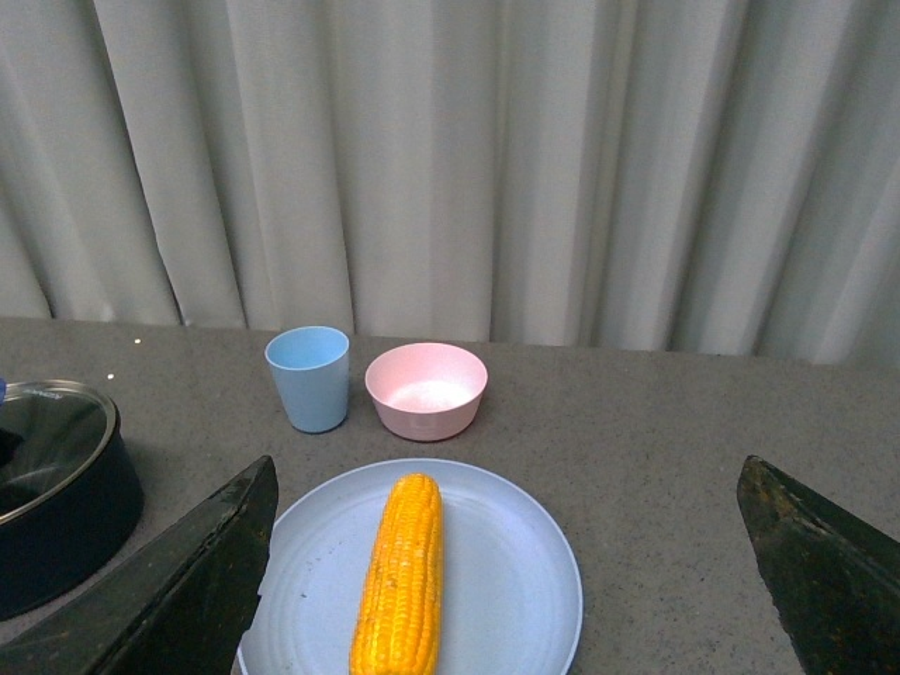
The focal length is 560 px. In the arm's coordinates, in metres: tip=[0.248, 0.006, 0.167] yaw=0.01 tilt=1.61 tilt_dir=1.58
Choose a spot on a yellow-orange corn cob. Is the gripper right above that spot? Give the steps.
Yellow-orange corn cob: at (398, 625)
Where the gripper would land: below the image
Offset right in the image ≈ -0.042 m
Offset up in the image ≈ 0.129 m
Image right, in the arm's axes = (cos(yaw), sin(yaw)) = (cos(0.01), sin(0.01)) = (1.000, 0.010)
Image up, in the arm's axes = (-sin(yaw), cos(yaw)) = (-0.010, 1.000)
Move = offset right × image right + offset up × image up = -0.042 × (1.000, 0.010) + 0.129 × (-0.010, 1.000) = (-0.043, 0.129) m
New position = tip + move = (0.248, 0.006) + (-0.043, 0.129) = (0.205, 0.135) m
Length of the move = √((-0.043)² + 0.129²) = 0.136 m
Lined up (within 0.02 m)? 0.136 ≥ 0.02, so no
